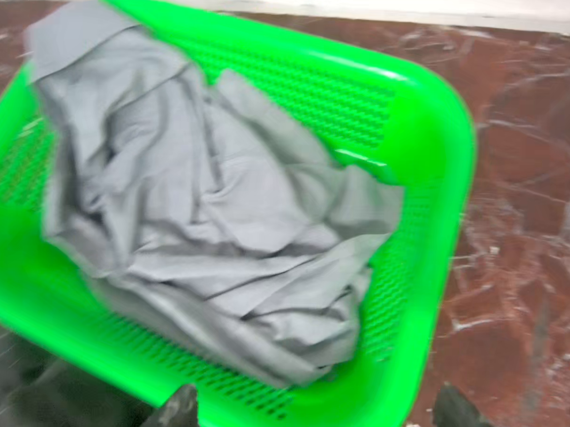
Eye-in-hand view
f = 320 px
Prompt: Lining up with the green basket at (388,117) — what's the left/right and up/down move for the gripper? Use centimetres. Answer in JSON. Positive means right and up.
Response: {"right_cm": 6.9, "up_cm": 3.7}

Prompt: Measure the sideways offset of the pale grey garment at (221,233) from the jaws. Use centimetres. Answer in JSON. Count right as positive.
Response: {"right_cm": -8.0}

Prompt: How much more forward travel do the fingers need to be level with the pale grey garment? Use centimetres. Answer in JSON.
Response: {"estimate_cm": 19.6}

